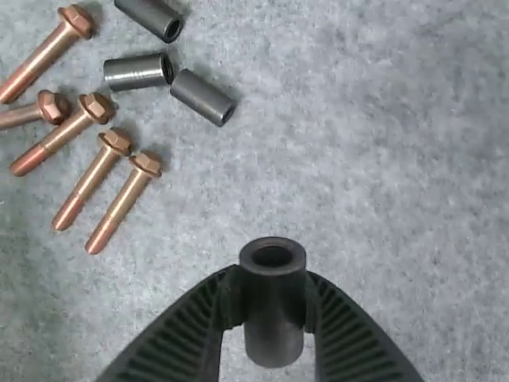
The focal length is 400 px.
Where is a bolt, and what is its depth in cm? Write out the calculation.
Pixel: (96, 109)
Edge pixels: (24, 153), (108, 100)
Size in the image = √((108 − 24)² + (153 − 100)²) = 99 px
Physical size ≈ 6.2 cm
Depth = focal length × physical size / size in the image = 400 × 6.2 / 99 = 25.1 cm
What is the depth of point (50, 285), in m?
0.262
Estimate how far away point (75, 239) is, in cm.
25.7
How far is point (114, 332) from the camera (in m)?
0.265
